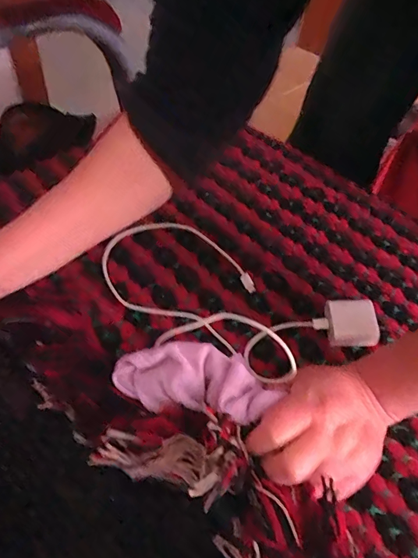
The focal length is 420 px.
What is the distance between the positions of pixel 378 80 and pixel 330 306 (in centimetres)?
30.2

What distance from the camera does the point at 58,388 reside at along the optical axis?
1.190ft

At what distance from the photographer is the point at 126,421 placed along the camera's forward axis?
0.34m

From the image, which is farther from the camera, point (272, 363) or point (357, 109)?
point (357, 109)

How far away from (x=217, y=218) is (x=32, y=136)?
465 millimetres

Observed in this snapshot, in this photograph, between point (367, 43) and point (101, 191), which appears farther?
point (367, 43)

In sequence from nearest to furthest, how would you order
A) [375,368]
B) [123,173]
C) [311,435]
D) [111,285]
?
[311,435], [375,368], [123,173], [111,285]

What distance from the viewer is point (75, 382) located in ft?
1.21

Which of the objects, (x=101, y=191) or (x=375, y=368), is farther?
(x=101, y=191)

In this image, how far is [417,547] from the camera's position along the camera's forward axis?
0.30 meters

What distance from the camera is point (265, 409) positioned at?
12.50 inches

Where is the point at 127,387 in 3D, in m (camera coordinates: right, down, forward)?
(-0.068, 0.091, 0.350)

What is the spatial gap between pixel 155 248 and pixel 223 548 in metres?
0.30

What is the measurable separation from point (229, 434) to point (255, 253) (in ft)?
0.75

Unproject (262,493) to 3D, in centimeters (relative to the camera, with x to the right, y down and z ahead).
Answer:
(3.7, 15.0, 29.2)

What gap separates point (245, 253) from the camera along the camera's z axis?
480 millimetres

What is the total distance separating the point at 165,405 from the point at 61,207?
0.639 ft

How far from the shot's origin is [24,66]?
84.6 centimetres

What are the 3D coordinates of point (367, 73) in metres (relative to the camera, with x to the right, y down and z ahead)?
(0.191, -0.249, 0.502)

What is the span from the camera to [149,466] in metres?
0.32

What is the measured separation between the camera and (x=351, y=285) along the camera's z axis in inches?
17.62

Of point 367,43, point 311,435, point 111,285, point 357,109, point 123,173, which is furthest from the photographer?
point 357,109

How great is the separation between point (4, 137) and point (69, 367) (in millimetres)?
535
